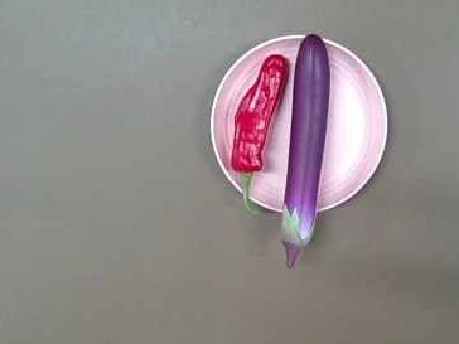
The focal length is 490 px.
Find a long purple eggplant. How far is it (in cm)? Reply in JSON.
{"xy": [312, 71], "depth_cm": 51.0}
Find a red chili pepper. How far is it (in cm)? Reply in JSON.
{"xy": [255, 111], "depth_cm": 53.8}
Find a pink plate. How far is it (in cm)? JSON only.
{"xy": [356, 126], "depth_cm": 55.9}
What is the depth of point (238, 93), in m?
0.554
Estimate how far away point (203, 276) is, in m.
0.618
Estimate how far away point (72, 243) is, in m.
0.617
